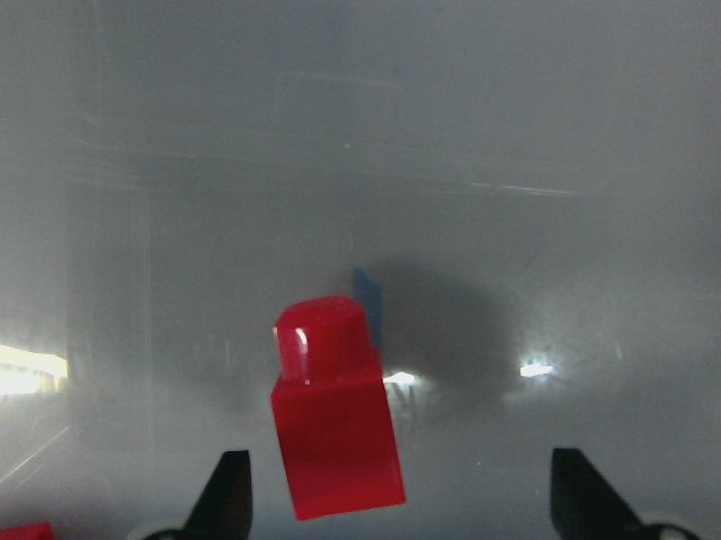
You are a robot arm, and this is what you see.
Tell me the distance between the camera and the spot at pixel [51, 303]. Report lengths in millimeters.
168
Can you estimate how far the spot at pixel [67, 100] is from the spot at pixel [595, 231] in millimeters?
172
From the camera's point of view, is the spot at pixel [67, 100] more than 290 millimeters away?
no
what is distance of the spot at pixel [52, 451] to the camera
Report lengths in millimeters.
175
Work out how far the spot at pixel [52, 451] is from the spot at pixel [536, 25]. Report lengths in millimeters.
210
Camera-to-spot at pixel [595, 231] range in millimeters?
171
